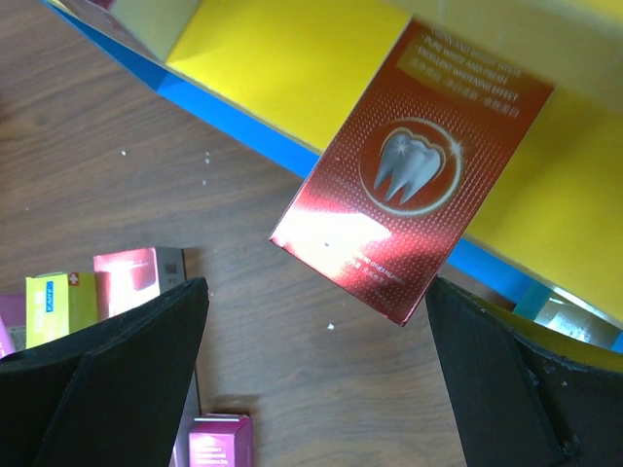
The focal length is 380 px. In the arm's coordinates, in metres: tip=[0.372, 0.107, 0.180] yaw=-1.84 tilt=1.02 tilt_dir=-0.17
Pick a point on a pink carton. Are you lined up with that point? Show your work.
Pink carton: at (221, 438)
Spot straight below the gripper: (351, 289)
Offset right in the image ≈ -0.096 m
Offset up in the image ≈ -0.111 m
Image right, in the arm's axes = (cos(yaw), sin(yaw)) = (cos(-1.84), sin(-1.84)) = (-0.266, -0.964)
Image up, in the arm's axes = (-sin(yaw), cos(yaw)) = (0.964, -0.266)
Move = offset right · image right + offset up · image up = -0.096 · (-0.266, -0.964) + (-0.111) · (0.964, -0.266) = (-0.081, 0.122) m
Goal = tip + move = (0.372, 0.107) + (-0.081, 0.122) = (0.291, 0.229) m
Distance to move = √((-0.081)² + 0.122²) = 0.146 m
Lined up (within 0.02 m)? 0.146 ≥ 0.02, so no
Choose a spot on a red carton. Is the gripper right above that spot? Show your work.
Red carton: at (396, 187)
Spot straight below the gripper: (351, 289)
Offset right in the image ≈ 0.031 m
Offset up in the image ≈ 0.034 m
Image right, in the arm's axes = (cos(yaw), sin(yaw)) = (cos(-1.84), sin(-1.84)) = (-0.266, -0.964)
Image up, in the arm's axes = (-sin(yaw), cos(yaw)) = (0.964, -0.266)
Move = offset right · image right + offset up · image up = 0.031 · (-0.266, -0.964) + 0.034 · (0.964, -0.266) = (0.025, -0.039) m
Goal = tip + move = (0.372, 0.107) + (0.025, -0.039) = (0.397, 0.068) m
Distance to move = √(0.025² + (-0.039)²) = 0.046 m
Lined up (within 0.02 m)? 0.046 ≥ 0.02, so no
